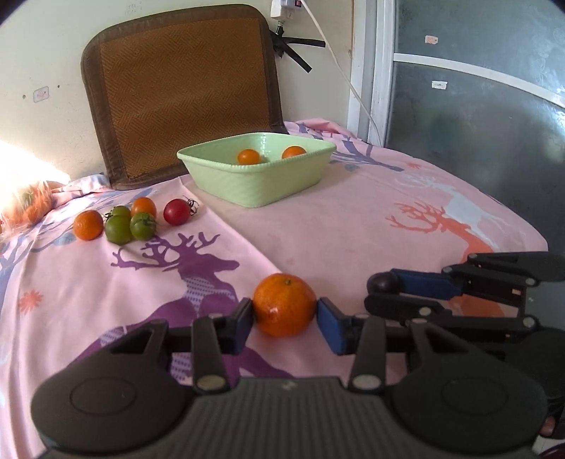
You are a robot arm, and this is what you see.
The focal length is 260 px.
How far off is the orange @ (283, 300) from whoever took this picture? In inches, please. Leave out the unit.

5.3

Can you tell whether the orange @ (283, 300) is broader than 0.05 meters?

nope

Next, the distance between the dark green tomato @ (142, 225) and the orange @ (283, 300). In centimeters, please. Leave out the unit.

16.2

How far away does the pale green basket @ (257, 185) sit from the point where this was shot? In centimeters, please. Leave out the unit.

26.0

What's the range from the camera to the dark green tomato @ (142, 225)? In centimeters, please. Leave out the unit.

21.6

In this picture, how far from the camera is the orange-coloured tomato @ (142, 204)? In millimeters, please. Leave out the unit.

238

